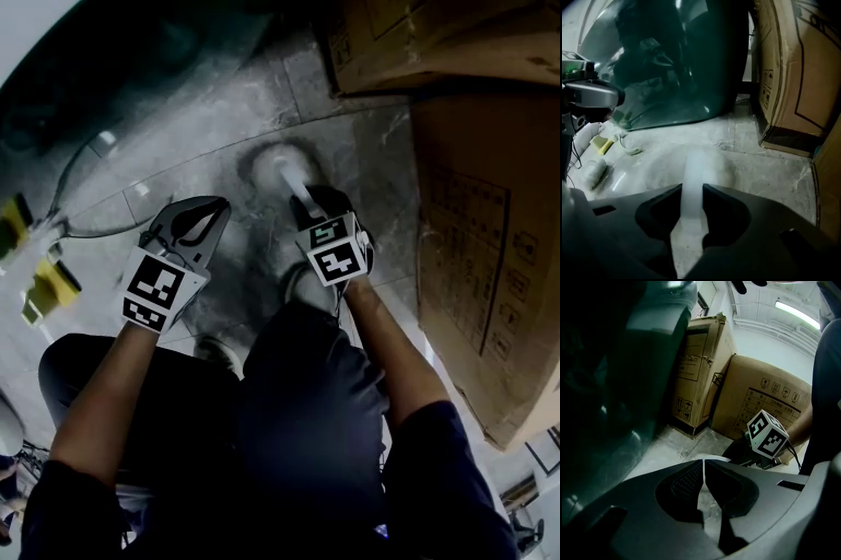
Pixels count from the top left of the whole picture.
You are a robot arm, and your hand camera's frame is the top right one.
How much distance separates the camera from the floor at pixel (766, 163)? Use inches. Round it. Answer: 7
Give the depth of pixel (662, 67) relative to the camera. Use inches. Round it. Answer: 7
Looking at this photo, what's the depth of pixel (723, 142)? Use inches. Round it. Answer: 9
How far off is pixel (733, 138) from whoever took this picture? Use inches. Round it. Answer: 10
Camera-to-pixel (668, 103) range? Use inches. Round it. Answer: 11
What distance separates pixel (731, 135) from the camera? Use inches. Round it. Answer: 10
